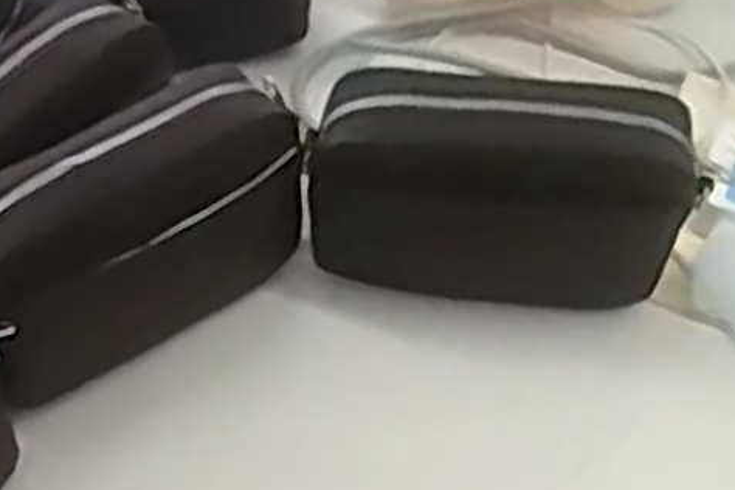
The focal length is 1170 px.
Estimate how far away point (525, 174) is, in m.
0.597
